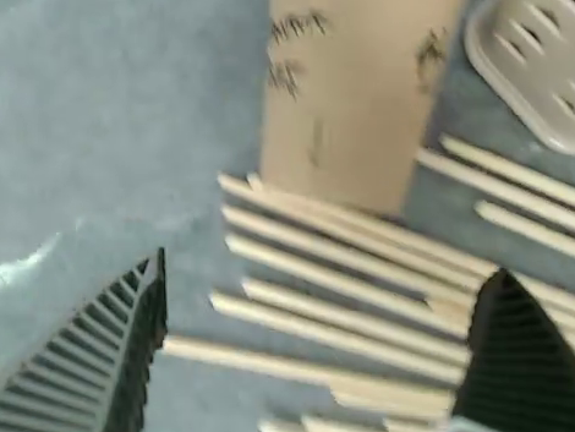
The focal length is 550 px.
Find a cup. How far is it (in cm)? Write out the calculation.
Position in the image: (360, 52)
Edge pixels: (269, 37), (440, 78)
Apparent span = sqrt((440 - 269)^2 + (78 - 37)^2) = 176 px
Actual span ≈ 5.9 cm
Depth = focal length * actual span / apparent span = 550 * 5.9 / 176 = 18.4 cm
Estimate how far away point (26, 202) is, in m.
0.27
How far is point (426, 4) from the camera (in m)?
0.17
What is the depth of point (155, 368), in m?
0.25
